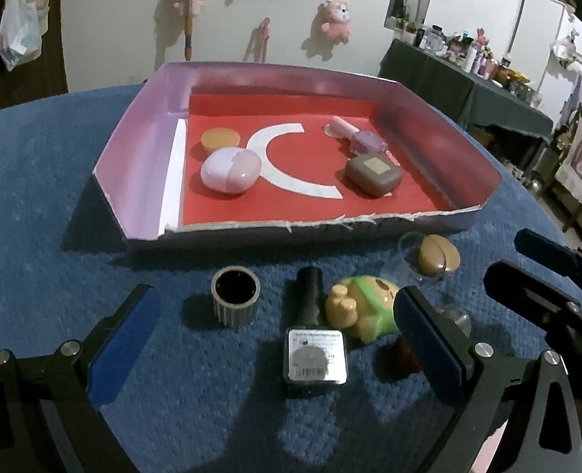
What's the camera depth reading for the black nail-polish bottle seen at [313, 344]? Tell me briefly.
About 0.142 meters from the camera.

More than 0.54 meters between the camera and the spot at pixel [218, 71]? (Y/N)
N

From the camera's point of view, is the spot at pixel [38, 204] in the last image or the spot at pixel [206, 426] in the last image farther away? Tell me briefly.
That's the spot at pixel [38, 204] in the last image.

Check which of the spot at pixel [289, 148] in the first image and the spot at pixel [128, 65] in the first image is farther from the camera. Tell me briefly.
The spot at pixel [128, 65] in the first image is the more distant one.

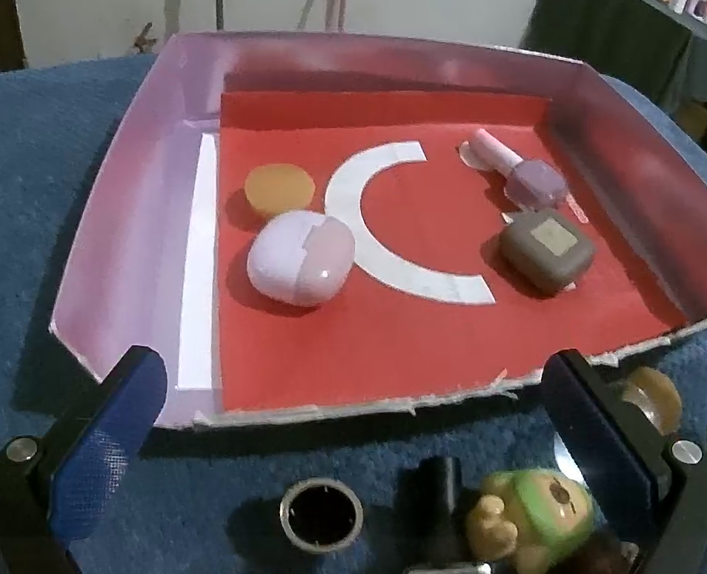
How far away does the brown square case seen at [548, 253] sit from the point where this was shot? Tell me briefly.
Its depth is about 0.229 meters.

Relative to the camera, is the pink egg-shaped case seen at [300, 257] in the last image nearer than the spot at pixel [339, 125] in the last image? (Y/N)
Y

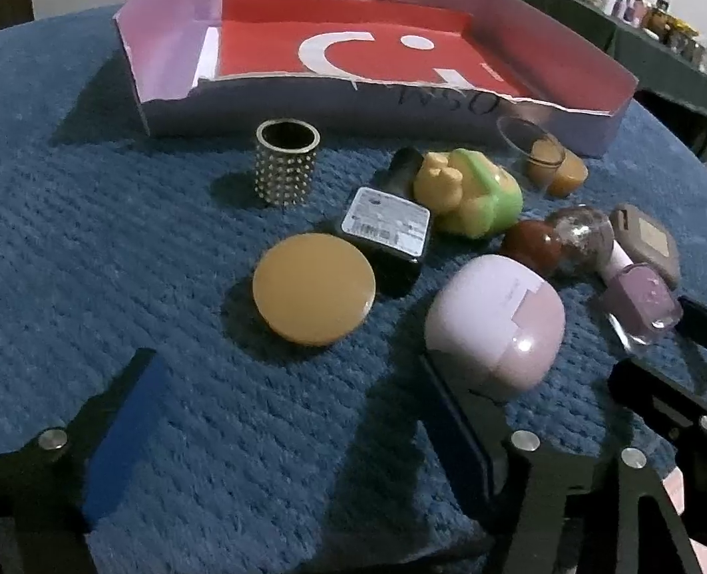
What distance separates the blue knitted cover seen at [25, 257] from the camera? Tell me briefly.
That's 0.126 meters.

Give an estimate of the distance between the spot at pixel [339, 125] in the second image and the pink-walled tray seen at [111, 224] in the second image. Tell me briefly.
0.188 meters

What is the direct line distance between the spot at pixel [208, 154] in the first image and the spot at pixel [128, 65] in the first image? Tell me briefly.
Just about 1.353 meters.

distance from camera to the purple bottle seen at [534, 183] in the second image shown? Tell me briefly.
Somewhere near 0.267 meters.

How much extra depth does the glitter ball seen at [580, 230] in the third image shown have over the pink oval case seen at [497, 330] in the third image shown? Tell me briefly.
That's about 0.040 meters.

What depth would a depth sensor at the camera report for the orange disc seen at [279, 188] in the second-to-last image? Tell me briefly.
0.241 meters, roughly.

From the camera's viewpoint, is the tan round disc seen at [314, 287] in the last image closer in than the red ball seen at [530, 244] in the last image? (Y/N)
Y

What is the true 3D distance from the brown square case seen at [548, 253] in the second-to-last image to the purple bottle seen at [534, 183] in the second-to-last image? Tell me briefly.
Just about 0.062 meters.

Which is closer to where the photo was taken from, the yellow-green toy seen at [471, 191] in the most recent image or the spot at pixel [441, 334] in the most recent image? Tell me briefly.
Pretty sure it's the spot at pixel [441, 334] in the most recent image.

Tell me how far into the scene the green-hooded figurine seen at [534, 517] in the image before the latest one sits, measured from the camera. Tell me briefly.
It's about 0.132 meters away.

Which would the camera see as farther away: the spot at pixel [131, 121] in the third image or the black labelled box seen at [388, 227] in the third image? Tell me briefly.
Farther: the spot at pixel [131, 121] in the third image

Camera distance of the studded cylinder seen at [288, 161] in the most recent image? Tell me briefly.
I'd estimate 0.150 meters.

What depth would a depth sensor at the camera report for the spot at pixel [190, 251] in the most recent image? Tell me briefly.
Its depth is about 0.146 meters.

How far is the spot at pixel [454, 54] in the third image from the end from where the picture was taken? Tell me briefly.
It's roughly 1.233 meters from the lens.

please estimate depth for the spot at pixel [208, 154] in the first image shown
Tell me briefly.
It's about 0.253 meters away.

